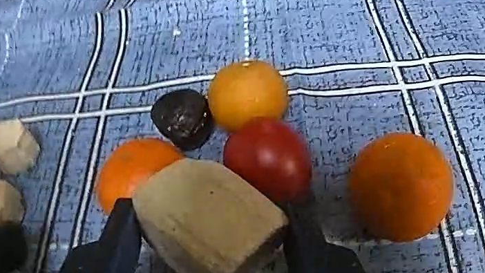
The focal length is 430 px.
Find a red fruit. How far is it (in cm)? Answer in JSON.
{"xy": [268, 158], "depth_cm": 12.7}
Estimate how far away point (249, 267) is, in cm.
9.5
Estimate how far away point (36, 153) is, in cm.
17.8
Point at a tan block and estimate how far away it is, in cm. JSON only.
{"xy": [210, 225], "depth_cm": 9.5}
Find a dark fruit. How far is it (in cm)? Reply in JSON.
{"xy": [180, 119], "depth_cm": 15.6}
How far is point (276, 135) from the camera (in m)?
0.131
